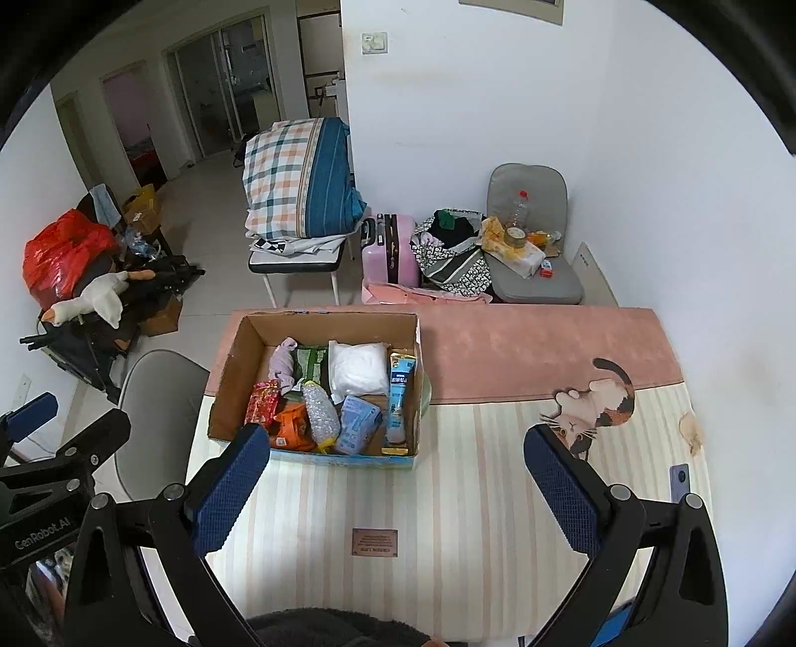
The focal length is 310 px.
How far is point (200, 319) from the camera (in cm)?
161.0
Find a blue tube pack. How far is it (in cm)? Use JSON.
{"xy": [398, 403], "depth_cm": 49.9}
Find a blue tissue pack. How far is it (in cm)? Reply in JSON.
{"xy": [356, 423], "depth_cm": 48.0}
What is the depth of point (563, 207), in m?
1.126
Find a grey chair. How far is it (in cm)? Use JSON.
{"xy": [154, 398], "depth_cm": 48.3}
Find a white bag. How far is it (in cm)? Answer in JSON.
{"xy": [358, 369], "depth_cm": 52.6}
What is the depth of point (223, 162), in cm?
310.4
